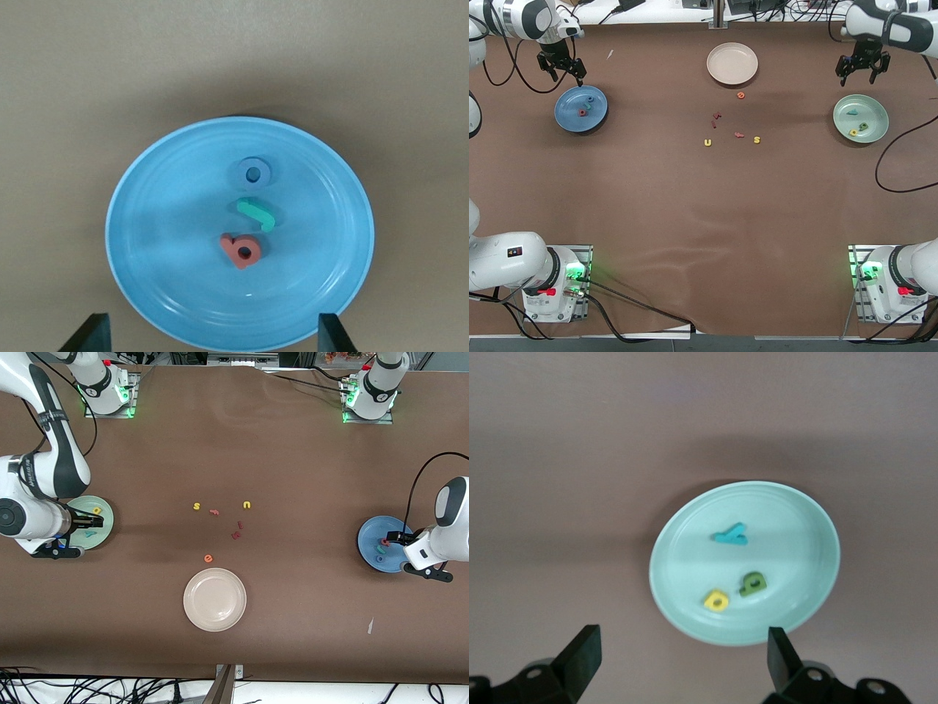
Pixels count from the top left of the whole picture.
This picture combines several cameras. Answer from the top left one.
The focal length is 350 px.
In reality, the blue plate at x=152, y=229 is 7.6 inches wide.
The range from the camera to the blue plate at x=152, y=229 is 10.7 inches.
